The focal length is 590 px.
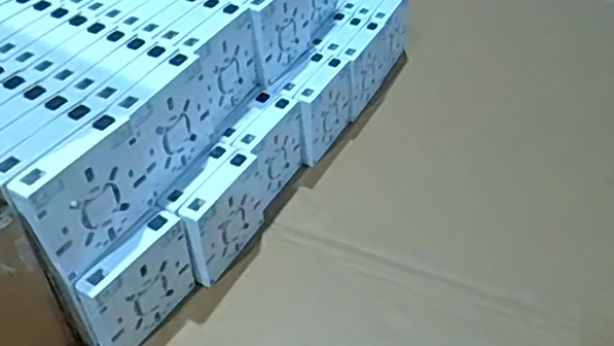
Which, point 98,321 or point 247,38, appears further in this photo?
point 247,38

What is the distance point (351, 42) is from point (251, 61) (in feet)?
0.444

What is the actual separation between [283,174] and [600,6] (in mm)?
585

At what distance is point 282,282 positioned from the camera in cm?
51.6

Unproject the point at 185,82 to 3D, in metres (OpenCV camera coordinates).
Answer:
(-0.093, -0.070, 0.462)

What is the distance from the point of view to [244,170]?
0.505 metres

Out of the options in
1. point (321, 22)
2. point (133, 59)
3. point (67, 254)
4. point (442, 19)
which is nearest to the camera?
point (67, 254)

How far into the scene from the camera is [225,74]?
526mm

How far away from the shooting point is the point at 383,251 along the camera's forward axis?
0.550 meters

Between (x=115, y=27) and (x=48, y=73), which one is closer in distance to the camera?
(x=48, y=73)

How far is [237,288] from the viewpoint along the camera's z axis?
515mm

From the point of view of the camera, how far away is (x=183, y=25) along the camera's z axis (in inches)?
19.77

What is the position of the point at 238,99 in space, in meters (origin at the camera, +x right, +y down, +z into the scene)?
(-0.064, -0.069, 0.555)

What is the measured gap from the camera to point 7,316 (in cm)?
41.4

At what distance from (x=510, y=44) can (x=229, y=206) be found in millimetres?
718

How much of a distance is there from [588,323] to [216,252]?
0.315 meters

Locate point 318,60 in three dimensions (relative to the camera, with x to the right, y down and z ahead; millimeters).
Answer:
(12, -118, 614)

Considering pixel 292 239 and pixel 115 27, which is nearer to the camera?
pixel 115 27

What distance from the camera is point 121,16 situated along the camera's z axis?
1.679ft

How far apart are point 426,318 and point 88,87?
32.0cm

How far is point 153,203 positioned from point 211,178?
5.1cm

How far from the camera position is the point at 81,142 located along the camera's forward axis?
393 millimetres

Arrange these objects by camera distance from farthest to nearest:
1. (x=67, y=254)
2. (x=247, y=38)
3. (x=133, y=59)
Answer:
(x=247, y=38) → (x=133, y=59) → (x=67, y=254)
